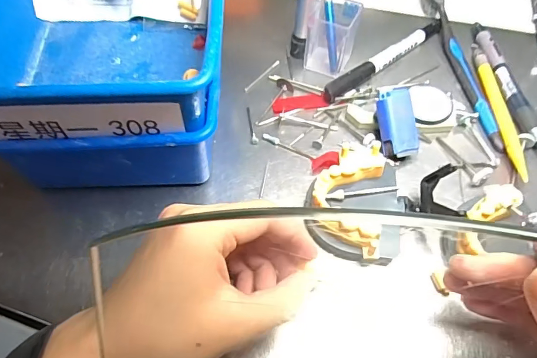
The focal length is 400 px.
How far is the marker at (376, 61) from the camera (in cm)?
34.3
